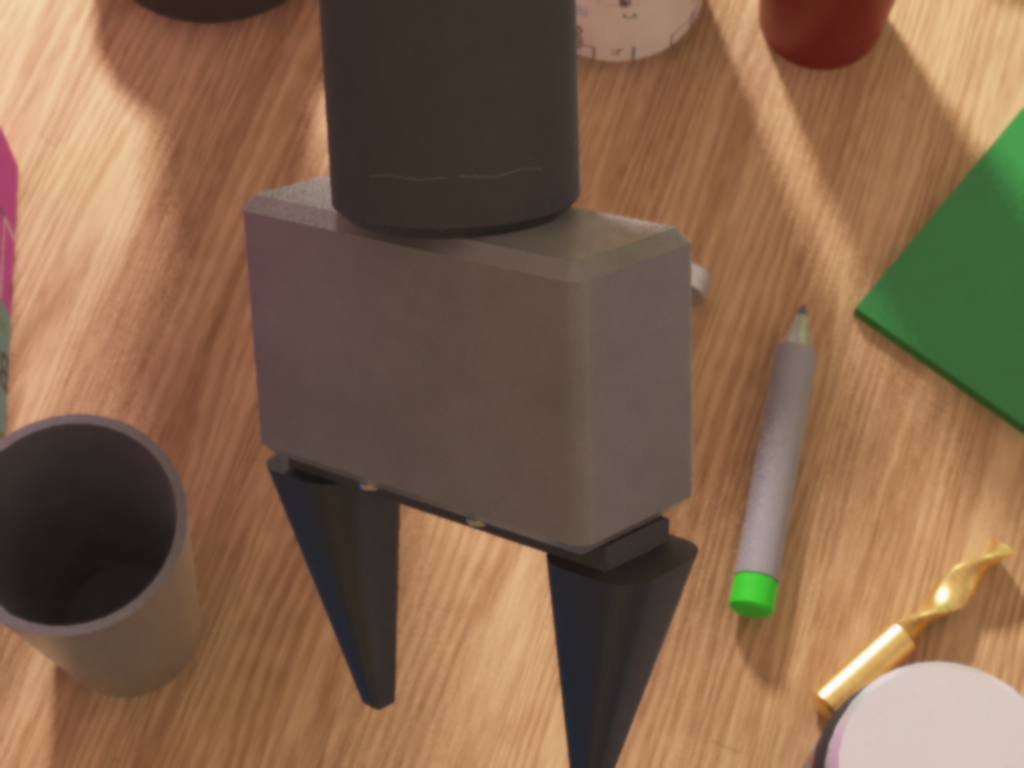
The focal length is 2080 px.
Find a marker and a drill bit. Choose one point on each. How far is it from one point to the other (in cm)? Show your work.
Marker: pixel (774, 472), depth ≈ 69.9 cm
Drill bit: pixel (906, 631), depth ≈ 68.0 cm
Offset in the image plane ≈ 6.5 cm
Depth offset = 69.9 − 68.0 = 1.9 cm
Total distance = √(offset in the image plane² + depth offset²) = √(6.5² + 1.9²) = 6.8 cm
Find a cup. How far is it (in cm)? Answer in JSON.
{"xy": [97, 553], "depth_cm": 68.5}
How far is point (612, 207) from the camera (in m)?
0.757
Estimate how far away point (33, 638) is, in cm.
59.4
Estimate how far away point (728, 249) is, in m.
0.750
